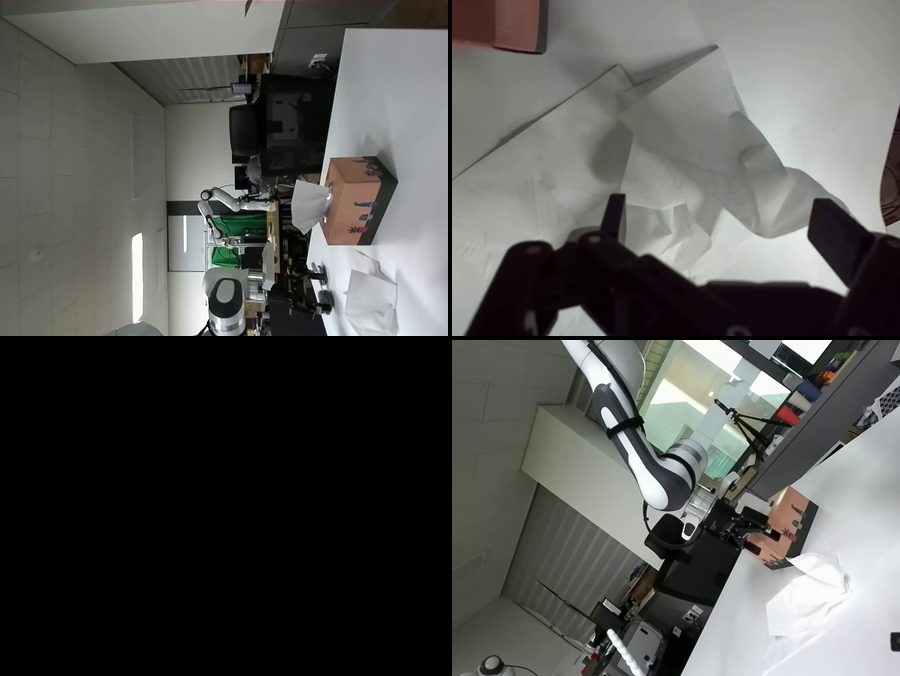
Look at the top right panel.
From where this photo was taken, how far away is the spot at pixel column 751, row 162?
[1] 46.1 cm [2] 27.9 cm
[2]
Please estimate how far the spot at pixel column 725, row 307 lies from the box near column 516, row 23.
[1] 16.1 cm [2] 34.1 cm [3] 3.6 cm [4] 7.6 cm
[1]
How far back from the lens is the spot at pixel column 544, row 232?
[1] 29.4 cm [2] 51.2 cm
[1]
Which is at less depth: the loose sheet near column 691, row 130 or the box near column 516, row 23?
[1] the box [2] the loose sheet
[1]
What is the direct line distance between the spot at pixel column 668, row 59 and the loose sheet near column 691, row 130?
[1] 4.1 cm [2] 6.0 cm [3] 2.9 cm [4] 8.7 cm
[2]
